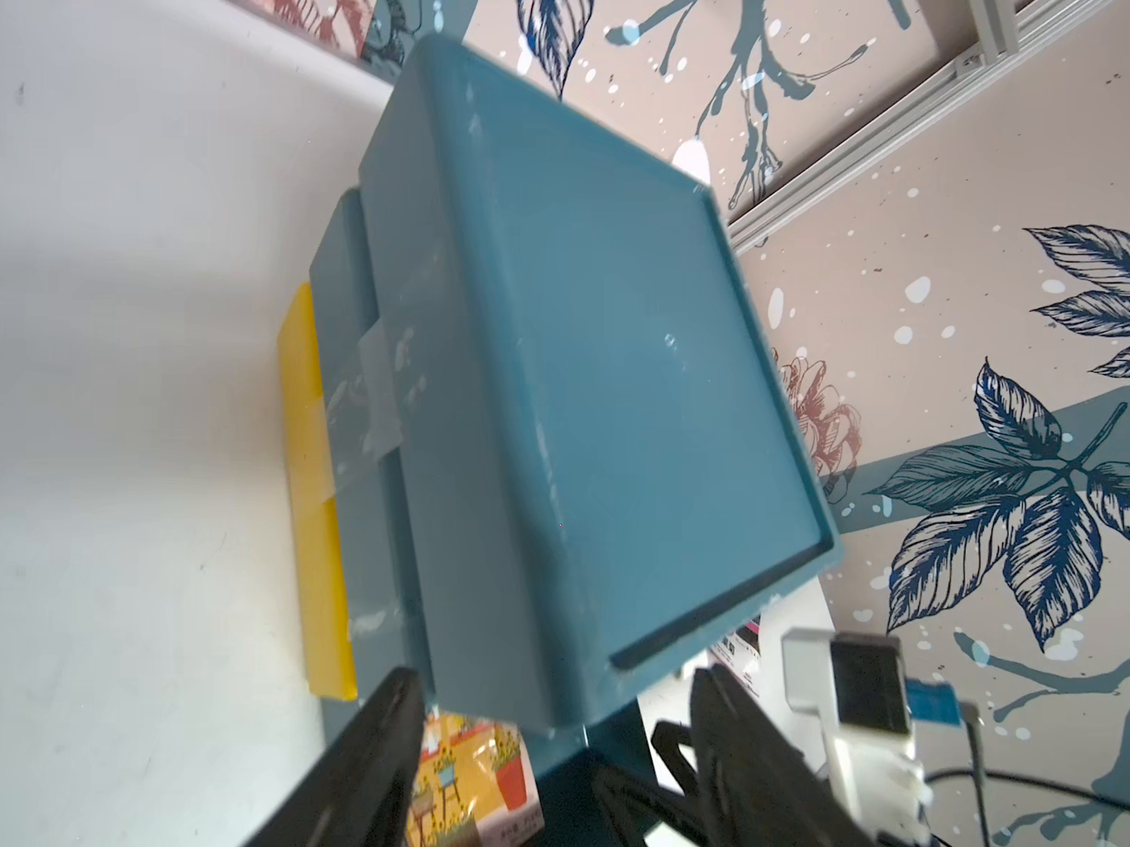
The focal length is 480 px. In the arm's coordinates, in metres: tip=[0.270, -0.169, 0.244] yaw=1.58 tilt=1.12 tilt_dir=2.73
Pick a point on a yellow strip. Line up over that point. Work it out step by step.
Yellow strip: at (330, 668)
Where the gripper would land: (278, 688)
Gap right in the image ≈ 0.009 m
Gap up in the image ≈ 0.007 m
Image right, in the arm's axes = (cos(yaw), sin(yaw)) = (cos(1.58), sin(1.58)) = (-0.009, 1.000)
Image up, in the arm's axes = (-sin(yaw), cos(yaw)) = (-1.000, -0.009)
Move = gap right * image right + gap up * image up = 0.009 * (-0.009, 1.000) + 0.007 * (-1.000, -0.009) = (-0.007, 0.009) m
Target = tip + move = (0.270, -0.169) + (-0.007, 0.009) = (0.263, -0.160) m
Length of the move = sqrt((-0.007)^2 + 0.009^2) = 0.011 m
Lined up before the move (within 0.02 m)? 0.011 < 0.02, so yes
